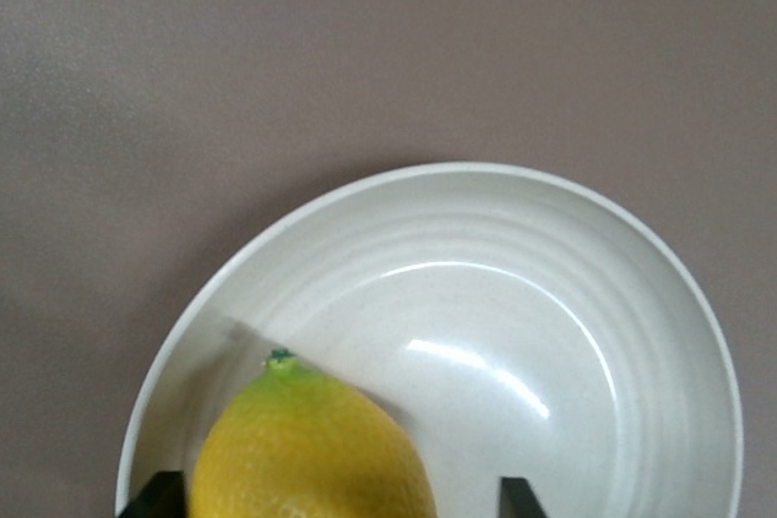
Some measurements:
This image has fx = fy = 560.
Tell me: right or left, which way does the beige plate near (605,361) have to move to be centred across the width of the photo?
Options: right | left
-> left
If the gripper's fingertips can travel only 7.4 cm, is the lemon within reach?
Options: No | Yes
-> Yes
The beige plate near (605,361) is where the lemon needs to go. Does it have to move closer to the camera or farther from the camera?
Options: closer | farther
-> farther
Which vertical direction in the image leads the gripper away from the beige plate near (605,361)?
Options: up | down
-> down
